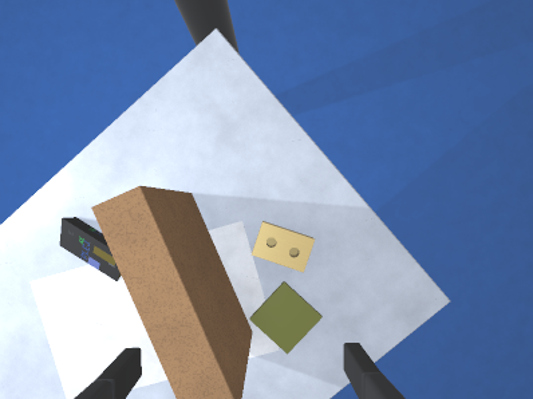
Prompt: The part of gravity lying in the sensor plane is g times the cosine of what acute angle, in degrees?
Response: 88

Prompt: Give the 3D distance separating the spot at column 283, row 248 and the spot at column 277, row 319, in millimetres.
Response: 110

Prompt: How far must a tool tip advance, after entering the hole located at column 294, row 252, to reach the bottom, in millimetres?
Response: 19

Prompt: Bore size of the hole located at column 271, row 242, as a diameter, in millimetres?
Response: 15

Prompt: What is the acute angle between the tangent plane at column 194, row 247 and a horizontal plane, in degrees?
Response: 90

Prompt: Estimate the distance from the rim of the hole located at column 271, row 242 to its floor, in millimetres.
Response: 19

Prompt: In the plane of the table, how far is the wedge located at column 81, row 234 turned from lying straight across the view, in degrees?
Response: 32

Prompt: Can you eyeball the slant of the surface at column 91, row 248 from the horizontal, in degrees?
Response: 32

